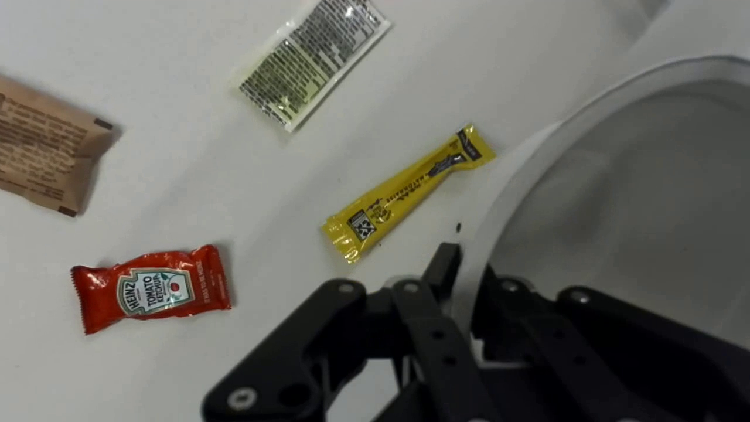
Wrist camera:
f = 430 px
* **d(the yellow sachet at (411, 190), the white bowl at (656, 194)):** 0.122 metres
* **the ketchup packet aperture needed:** 0.035 metres
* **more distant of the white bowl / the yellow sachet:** the yellow sachet
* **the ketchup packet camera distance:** 0.218 metres
